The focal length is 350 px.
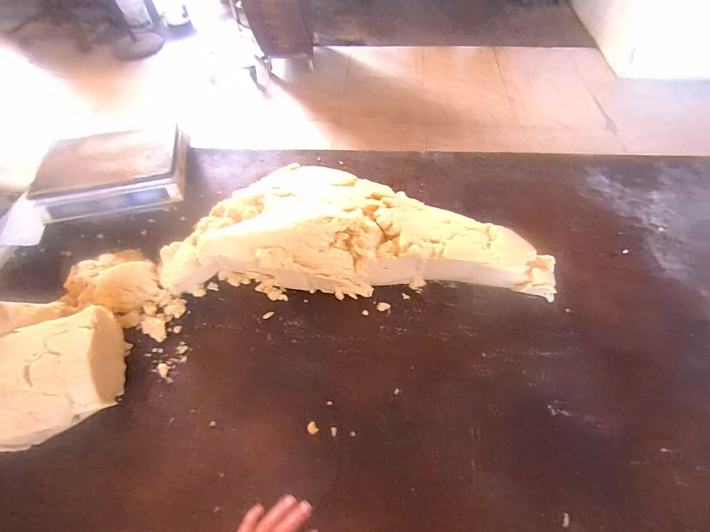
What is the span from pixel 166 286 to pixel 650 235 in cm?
114.5

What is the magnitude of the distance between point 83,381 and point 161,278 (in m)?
0.25

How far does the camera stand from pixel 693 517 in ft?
1.68

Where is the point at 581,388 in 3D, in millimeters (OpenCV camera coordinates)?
(421, 226, 643)

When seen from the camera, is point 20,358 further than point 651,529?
Yes

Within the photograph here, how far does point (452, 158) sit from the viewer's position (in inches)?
41.88

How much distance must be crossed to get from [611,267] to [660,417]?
32.8cm

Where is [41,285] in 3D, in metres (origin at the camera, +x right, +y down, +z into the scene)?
(-0.822, 0.049, 0.934)

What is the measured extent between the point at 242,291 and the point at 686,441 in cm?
86.7

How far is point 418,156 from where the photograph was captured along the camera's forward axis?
1.08m

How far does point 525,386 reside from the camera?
0.65 m

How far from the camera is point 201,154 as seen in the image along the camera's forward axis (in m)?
1.12

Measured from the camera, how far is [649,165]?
37.62 inches

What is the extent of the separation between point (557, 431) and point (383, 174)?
74.5 cm

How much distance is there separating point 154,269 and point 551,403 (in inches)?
33.69

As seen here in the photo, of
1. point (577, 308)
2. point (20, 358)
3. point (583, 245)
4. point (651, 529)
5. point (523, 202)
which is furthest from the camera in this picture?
point (523, 202)

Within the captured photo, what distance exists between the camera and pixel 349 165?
1059 mm

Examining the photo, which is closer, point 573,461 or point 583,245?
point 573,461

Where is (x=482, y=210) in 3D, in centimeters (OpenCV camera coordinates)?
(34.7, -15.2, 94.4)

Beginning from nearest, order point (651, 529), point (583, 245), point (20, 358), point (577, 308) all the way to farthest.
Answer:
point (651, 529), point (20, 358), point (577, 308), point (583, 245)

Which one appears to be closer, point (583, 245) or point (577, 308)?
point (577, 308)

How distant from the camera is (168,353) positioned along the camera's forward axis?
730mm

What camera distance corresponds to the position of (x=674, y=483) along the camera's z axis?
542 millimetres
